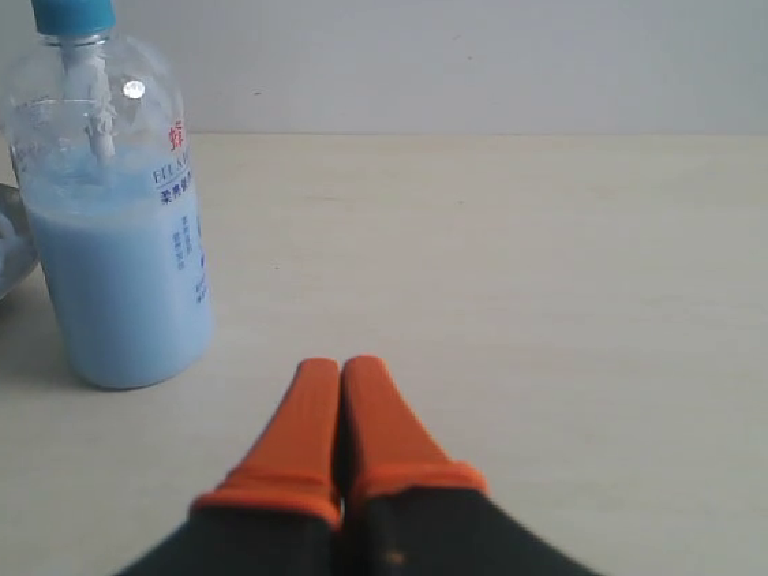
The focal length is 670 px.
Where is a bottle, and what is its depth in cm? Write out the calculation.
Pixel: (93, 124)
Endpoints: (15, 175), (184, 128)
Size in pixels = √((184 - 15)² + (175 - 128)²) = 175 px
Actual size ≈ 8.5 cm
Distance = focal length · actual size / size in pixels = 670 · 8.5 / 175 = 32.5 cm
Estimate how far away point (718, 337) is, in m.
0.416
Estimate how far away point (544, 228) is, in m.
0.527
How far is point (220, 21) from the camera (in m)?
0.637
